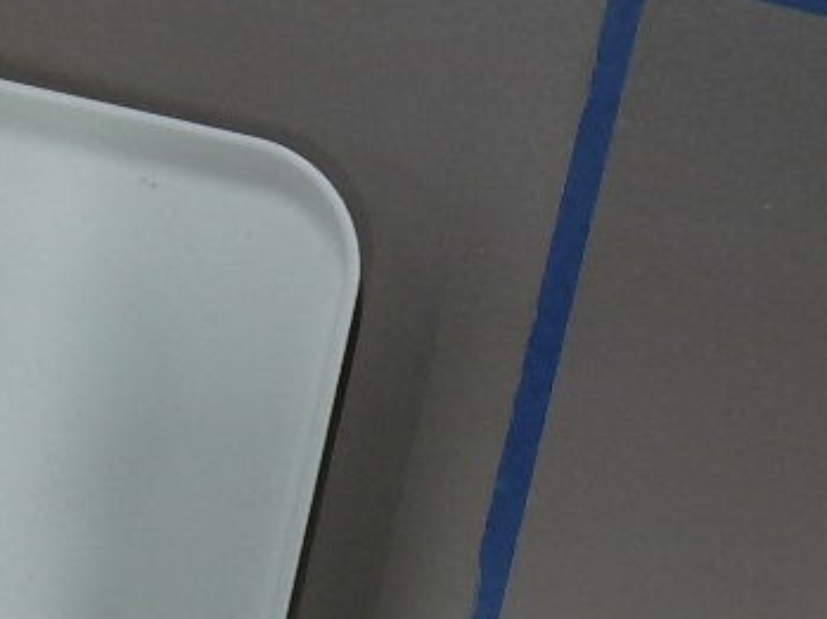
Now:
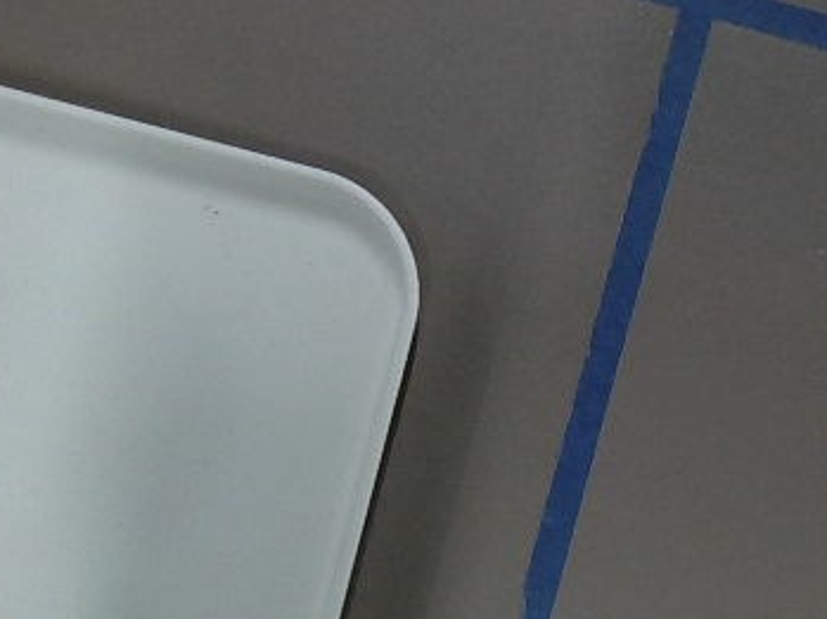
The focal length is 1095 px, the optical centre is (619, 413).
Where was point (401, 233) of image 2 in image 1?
[339, 198]
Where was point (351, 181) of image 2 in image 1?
[287, 148]
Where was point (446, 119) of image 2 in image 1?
[384, 84]
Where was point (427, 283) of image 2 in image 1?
[370, 249]
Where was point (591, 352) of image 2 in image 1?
[538, 315]
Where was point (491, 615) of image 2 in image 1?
[446, 584]
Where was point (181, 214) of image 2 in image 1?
[118, 188]
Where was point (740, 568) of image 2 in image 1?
[696, 529]
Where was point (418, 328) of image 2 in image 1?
[361, 295]
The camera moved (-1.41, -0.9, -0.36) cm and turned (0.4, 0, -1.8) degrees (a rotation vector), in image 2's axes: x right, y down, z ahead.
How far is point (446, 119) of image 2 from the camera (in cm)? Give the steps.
Match in image 1: (384, 84)
Lens distortion: small
Corrected for the turn = (384, 84) rotated by (-0.4, 0, 1.8) degrees = (395, 85)
Parallax in x = 395 - 446 = -51 px
Pixels from centre = 395 - 619 = -224 px
Depth = (focal length × move right - pixels from centre × move ahead) / parallax = (1095 × (-1.41) - (-224) × (-0.36)) / (-51) = (-1543.95 - 80.64) / (-51) = -1624.59 / (-51) = 31.9 cm
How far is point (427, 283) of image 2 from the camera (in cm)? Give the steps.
Match in image 1: (370, 249)
Lens distortion: small
Corrected for the turn = (370, 249) rotated by (-0.4, 0, 1.8) degrees = (375, 249)
Parallax in x = 375 - 427 = -52 px
Pixels from centre = 375 - 619 = -244 px
Depth = (focal length × move right - pixels from centre × move ahead) / parallax = (1095 × (-1.41) - (-244) × (-0.36)) / (-52) = (-1543.95 - 87.84) / (-52) = -1631.79 / (-52) = 31.4 cm
